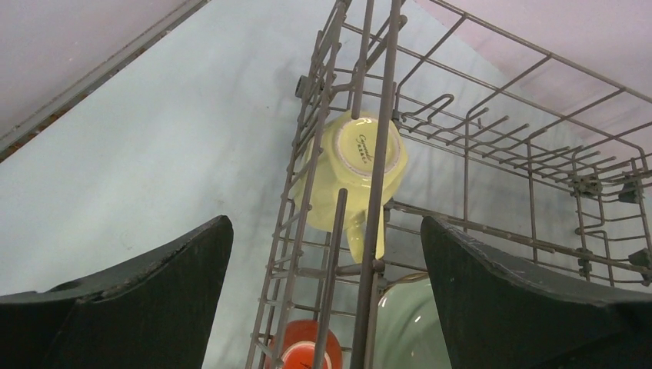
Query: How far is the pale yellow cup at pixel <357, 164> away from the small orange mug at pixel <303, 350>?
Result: About 5.5 inches.
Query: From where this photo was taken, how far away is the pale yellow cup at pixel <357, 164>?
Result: About 8.3 inches.
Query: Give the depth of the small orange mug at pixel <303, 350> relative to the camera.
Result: About 9.3 inches.
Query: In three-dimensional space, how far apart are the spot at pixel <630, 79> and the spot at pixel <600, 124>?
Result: About 3.8 inches.
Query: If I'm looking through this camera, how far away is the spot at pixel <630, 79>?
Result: About 19.8 inches.
